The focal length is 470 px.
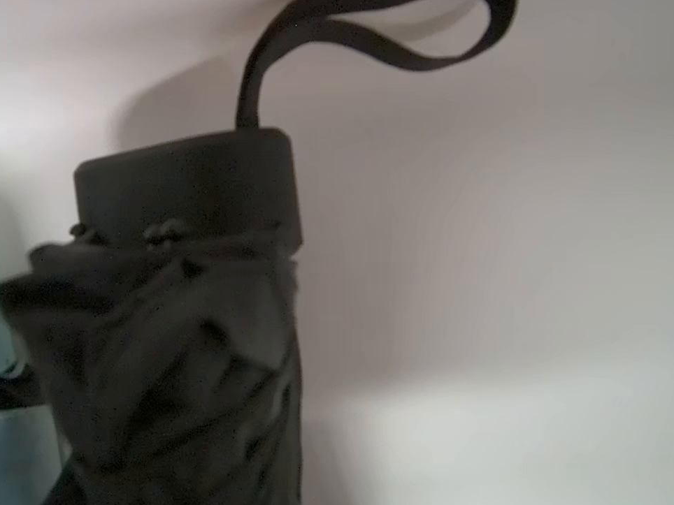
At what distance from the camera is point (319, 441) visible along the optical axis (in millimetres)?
128

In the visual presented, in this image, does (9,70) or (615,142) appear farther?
(615,142)

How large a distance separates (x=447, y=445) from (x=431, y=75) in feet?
0.279

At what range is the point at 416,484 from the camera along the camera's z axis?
132mm

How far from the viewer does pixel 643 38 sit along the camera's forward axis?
0.414ft

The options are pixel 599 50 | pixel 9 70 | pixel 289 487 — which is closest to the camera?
pixel 289 487

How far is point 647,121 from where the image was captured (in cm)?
12.9

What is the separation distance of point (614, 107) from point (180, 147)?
0.102 m

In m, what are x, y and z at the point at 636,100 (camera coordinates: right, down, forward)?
(0.065, -0.033, 0.128)

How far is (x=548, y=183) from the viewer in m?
0.126

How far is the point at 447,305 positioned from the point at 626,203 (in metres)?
0.045

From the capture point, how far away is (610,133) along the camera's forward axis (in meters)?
0.128

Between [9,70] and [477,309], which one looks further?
[477,309]

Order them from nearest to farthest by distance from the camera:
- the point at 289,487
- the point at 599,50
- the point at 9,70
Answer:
1. the point at 289,487
2. the point at 9,70
3. the point at 599,50

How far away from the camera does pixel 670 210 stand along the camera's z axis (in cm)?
13.2

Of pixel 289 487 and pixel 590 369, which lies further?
pixel 590 369

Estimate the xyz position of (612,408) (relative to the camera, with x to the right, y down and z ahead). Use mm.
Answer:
(62, 34, 135)

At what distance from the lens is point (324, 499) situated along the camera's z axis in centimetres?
13.0

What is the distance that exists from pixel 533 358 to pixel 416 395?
0.093 feet

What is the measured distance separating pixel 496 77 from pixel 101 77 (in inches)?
3.59

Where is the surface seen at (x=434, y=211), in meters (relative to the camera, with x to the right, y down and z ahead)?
(0.021, -0.009, 0.122)

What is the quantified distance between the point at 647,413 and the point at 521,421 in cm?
2.8

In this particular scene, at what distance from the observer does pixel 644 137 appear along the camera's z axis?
129 millimetres
